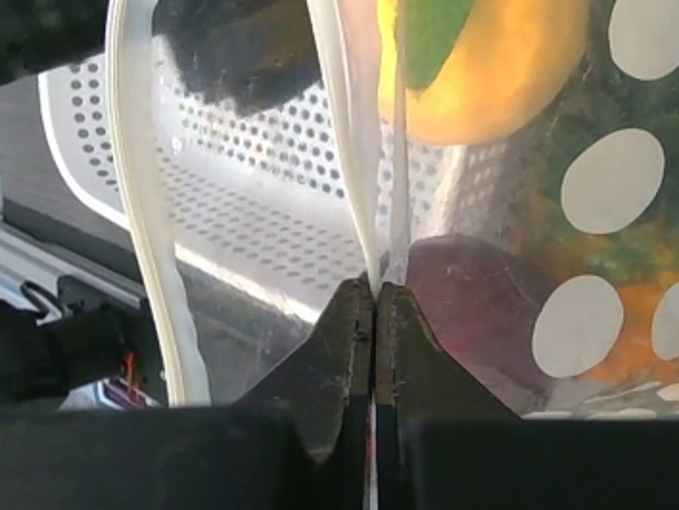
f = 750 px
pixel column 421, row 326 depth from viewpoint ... 114mm
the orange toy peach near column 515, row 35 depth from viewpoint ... 151mm
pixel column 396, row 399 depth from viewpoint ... 87mm
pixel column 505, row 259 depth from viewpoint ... 163mm
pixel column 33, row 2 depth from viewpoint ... 265mm
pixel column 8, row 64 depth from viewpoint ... 278mm
